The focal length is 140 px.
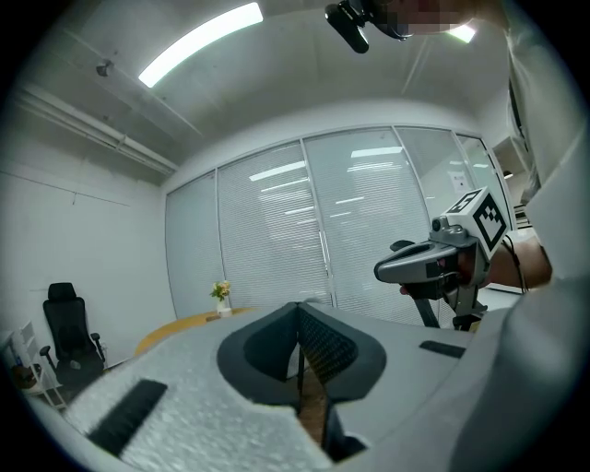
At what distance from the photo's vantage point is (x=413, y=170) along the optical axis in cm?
115.7

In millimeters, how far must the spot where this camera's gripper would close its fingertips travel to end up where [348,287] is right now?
1269

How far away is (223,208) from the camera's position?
59.73 inches

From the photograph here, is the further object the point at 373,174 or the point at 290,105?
the point at 290,105

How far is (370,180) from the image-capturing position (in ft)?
4.12

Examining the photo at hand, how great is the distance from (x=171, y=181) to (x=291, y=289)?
2.51 m

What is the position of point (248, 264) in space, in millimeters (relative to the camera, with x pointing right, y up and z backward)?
(-490, -305, -1392)

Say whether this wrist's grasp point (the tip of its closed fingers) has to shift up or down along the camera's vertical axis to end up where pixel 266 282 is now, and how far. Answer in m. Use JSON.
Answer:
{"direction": "down", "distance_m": 0.425}

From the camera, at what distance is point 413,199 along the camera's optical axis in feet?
3.79

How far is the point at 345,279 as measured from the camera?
1.21m

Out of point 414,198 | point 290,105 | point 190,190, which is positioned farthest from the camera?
point 190,190

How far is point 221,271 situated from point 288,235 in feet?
2.83

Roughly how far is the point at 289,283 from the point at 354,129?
1.84 meters

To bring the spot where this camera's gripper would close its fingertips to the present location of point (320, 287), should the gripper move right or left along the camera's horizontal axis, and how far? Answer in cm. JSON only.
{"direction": "right", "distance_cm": 22.5}

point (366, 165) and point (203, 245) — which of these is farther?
point (203, 245)

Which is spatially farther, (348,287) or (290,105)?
(290,105)

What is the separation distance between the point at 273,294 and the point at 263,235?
604mm

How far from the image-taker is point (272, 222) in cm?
139.0

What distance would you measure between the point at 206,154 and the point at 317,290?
7.633 feet

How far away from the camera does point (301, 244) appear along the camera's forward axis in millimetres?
1316

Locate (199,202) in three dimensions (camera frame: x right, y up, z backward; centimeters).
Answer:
(-126.5, 43.2, -160.2)

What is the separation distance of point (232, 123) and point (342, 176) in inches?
71.17

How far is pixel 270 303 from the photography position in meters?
1.31

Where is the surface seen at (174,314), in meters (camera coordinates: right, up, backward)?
(-1.807, -1.199, -1.519)

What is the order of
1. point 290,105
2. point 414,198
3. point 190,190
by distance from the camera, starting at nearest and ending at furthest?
point 414,198 → point 290,105 → point 190,190

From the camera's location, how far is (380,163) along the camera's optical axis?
1248 millimetres

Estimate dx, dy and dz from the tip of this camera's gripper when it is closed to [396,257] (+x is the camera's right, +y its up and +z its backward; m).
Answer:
(0.139, 0.020, -0.065)
